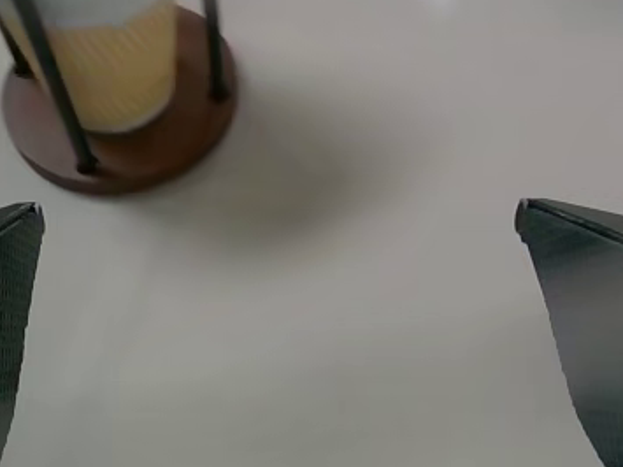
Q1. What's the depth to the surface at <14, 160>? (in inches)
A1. Roughly 10.9 inches.

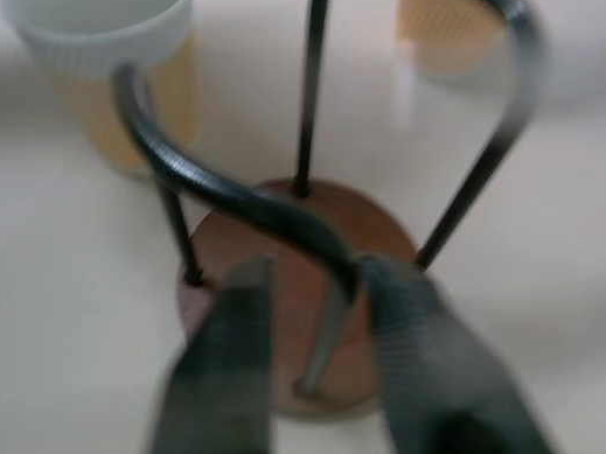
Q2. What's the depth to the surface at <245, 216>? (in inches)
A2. Roughly 3.0 inches.

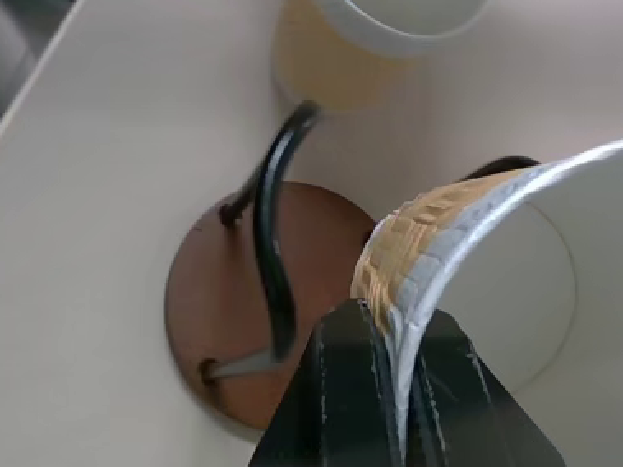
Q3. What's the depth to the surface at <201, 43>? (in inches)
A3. Roughly 11.8 inches.

